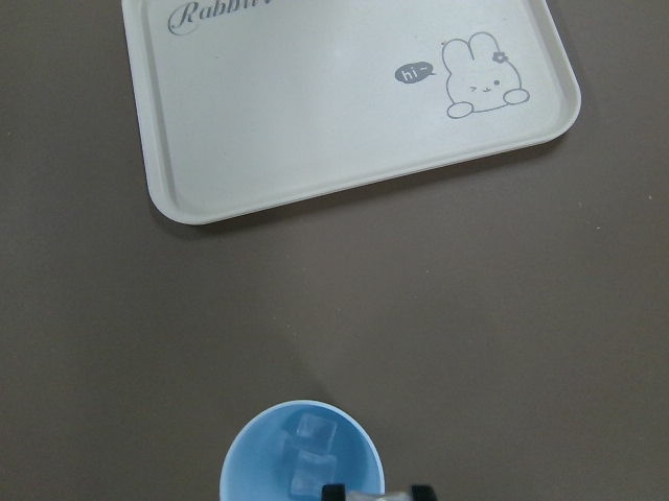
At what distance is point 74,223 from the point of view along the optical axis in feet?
1.14

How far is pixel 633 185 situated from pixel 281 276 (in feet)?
0.81

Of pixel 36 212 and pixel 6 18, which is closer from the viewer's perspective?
pixel 36 212

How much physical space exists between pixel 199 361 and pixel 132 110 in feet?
0.64

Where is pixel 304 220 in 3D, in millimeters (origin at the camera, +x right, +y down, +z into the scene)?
(-22, -20, 337)

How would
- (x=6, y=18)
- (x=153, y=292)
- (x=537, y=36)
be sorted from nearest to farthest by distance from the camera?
(x=153, y=292)
(x=537, y=36)
(x=6, y=18)

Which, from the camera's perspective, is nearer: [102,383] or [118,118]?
[102,383]

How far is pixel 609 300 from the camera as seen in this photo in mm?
312

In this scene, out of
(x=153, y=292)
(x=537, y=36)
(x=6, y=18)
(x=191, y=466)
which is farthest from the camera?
(x=6, y=18)

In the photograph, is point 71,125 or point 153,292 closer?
point 153,292

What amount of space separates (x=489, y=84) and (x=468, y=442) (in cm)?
24.6

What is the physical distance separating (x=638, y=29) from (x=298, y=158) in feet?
0.88

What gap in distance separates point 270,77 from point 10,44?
0.21 m

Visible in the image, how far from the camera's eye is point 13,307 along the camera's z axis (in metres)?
0.34

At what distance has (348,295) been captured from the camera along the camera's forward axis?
323 millimetres

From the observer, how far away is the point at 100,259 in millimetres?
340

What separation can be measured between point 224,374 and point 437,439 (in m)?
0.14

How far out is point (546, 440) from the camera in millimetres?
296

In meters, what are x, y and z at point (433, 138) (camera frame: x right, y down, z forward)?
(0.069, -0.079, 0.342)

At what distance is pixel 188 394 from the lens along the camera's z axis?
1.036 feet

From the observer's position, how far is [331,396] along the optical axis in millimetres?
310

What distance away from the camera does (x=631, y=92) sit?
0.34 meters

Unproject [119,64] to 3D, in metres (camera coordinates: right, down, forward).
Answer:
(-0.167, -0.143, 0.373)
